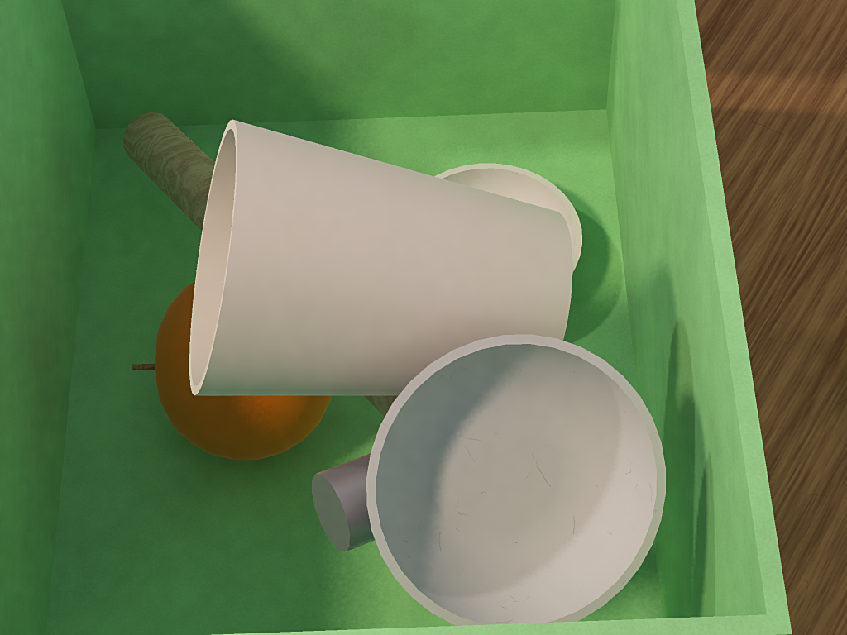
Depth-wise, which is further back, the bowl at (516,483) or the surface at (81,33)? surface at (81,33)
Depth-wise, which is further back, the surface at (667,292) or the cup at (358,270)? surface at (667,292)
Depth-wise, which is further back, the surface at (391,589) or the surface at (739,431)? surface at (391,589)
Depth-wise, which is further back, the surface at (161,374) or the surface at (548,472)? surface at (161,374)
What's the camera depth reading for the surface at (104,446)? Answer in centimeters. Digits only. 77.4
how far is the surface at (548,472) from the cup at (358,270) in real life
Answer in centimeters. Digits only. 9.3
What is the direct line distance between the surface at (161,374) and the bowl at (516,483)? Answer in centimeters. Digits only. 20.0
